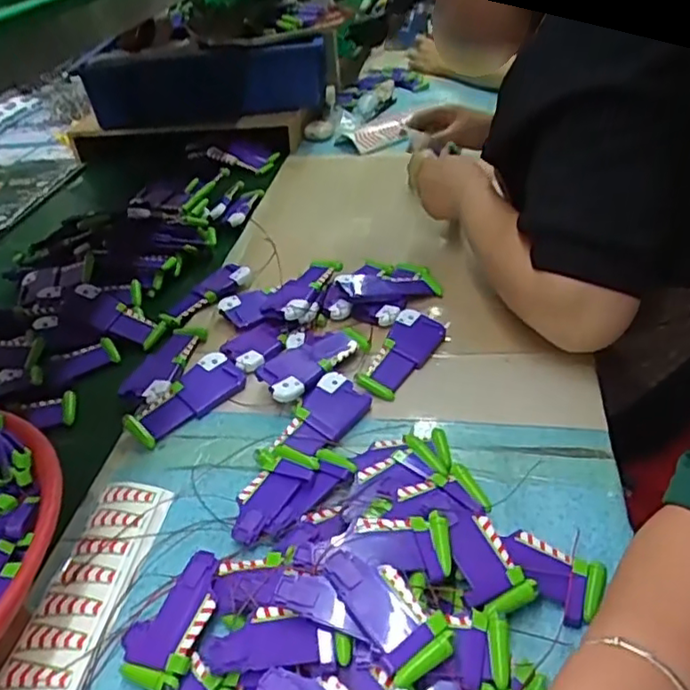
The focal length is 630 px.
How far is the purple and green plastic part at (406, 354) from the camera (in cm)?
63.5
